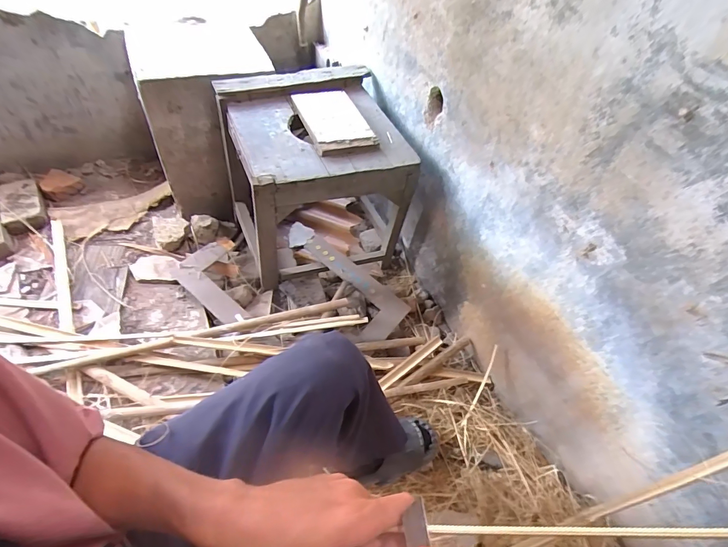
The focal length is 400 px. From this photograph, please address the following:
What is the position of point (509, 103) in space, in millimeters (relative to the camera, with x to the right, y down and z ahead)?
(281, -329, 766)

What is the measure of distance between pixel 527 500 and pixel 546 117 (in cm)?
78.3

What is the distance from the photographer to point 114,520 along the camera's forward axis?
0.339m

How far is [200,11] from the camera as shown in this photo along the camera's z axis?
4.045 feet

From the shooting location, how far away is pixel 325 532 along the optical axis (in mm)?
275

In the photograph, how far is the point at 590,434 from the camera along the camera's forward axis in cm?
81.5

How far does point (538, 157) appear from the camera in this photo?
73.7 cm

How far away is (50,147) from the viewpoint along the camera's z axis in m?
1.273

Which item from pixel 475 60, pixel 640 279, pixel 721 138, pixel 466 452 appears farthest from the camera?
pixel 466 452

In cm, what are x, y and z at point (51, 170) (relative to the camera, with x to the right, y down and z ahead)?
(-103.6, -34.0, 131.2)

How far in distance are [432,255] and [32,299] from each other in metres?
1.103

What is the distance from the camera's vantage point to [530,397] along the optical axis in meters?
0.953

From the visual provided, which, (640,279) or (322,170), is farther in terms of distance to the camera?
(322,170)

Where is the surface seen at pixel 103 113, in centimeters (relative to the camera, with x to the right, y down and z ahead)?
(-84.4, -51.8, 128.0)

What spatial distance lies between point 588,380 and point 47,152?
5.449ft

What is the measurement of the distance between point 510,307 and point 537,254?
0.175m

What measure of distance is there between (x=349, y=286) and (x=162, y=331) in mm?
519

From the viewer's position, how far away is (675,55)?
1.643ft

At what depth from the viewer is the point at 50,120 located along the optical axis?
121.5 centimetres

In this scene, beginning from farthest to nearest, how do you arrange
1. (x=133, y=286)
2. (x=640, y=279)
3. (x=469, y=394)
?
(x=133, y=286), (x=469, y=394), (x=640, y=279)

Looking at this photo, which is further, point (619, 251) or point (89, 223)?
point (89, 223)

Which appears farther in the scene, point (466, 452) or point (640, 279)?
point (466, 452)

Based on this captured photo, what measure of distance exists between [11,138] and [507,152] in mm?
1460
